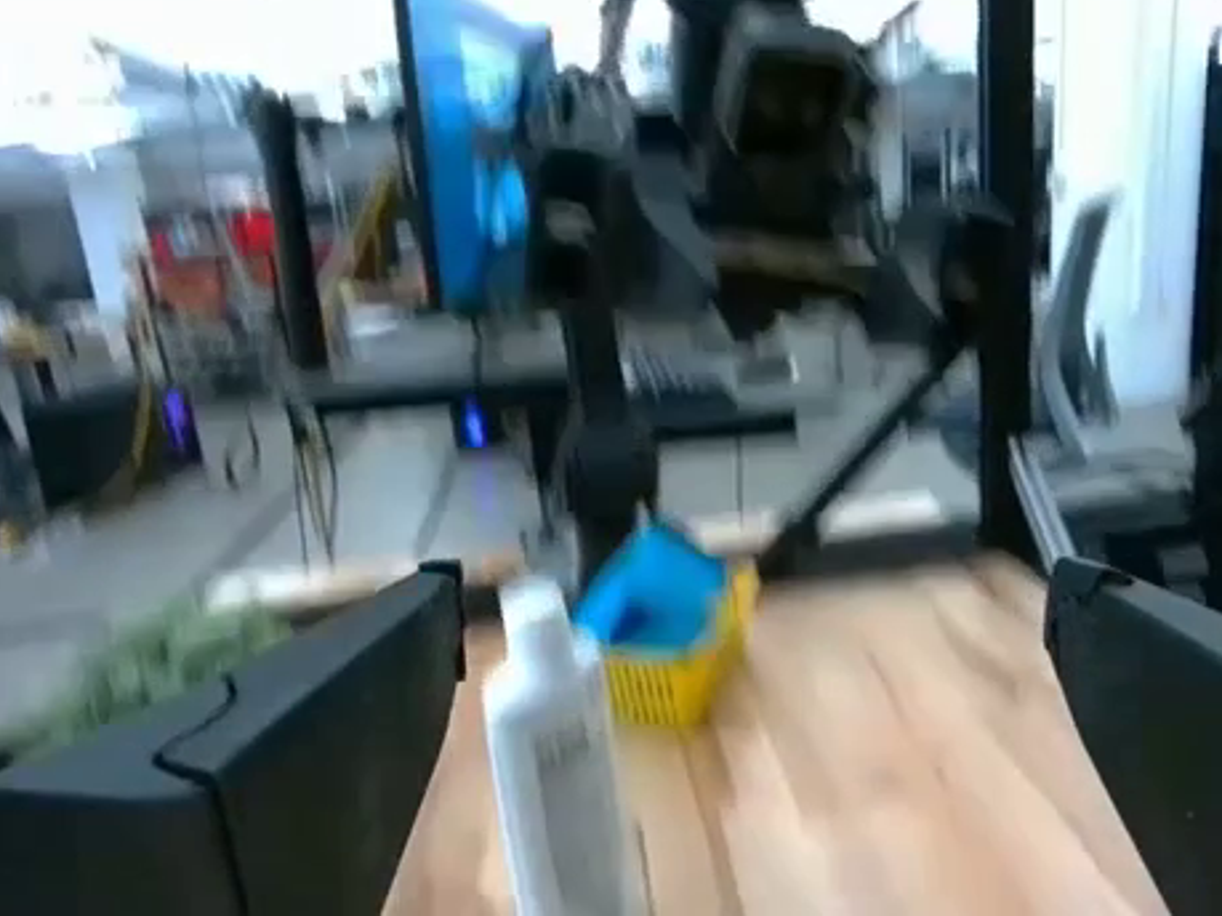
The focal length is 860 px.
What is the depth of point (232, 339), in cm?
487.0
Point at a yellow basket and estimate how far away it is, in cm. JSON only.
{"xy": [664, 688], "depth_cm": 56.6}
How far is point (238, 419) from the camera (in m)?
5.283
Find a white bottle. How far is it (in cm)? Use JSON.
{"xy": [547, 690], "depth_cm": 35.6}
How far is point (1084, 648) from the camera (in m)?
0.097
